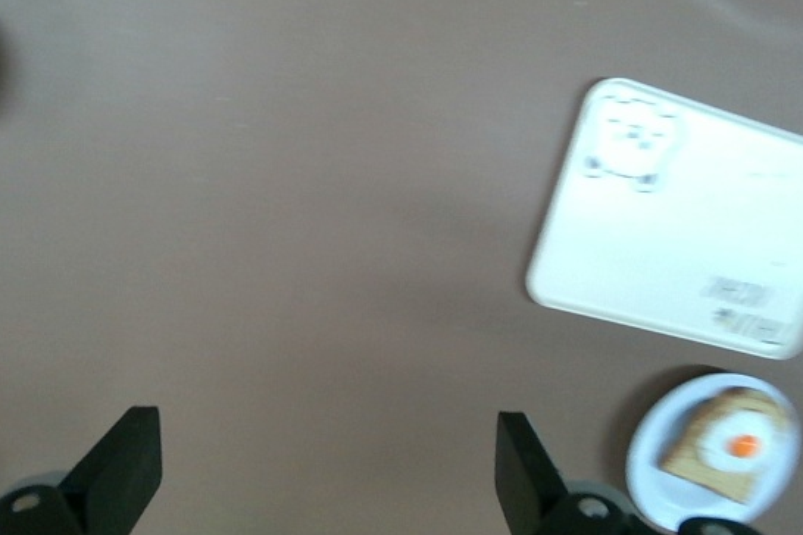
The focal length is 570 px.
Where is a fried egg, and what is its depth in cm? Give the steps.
Pixel: (739, 444)
Edge pixels: (738, 412), (738, 472)
Apparent size = 472 - 412 = 60 px
Real size ≈ 7.2 cm
Depth = focal length * real size / apparent size = 570 * 7.2 / 60 = 68.4 cm
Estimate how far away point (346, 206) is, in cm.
61.6
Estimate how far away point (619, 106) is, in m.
0.632
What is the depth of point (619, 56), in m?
0.623
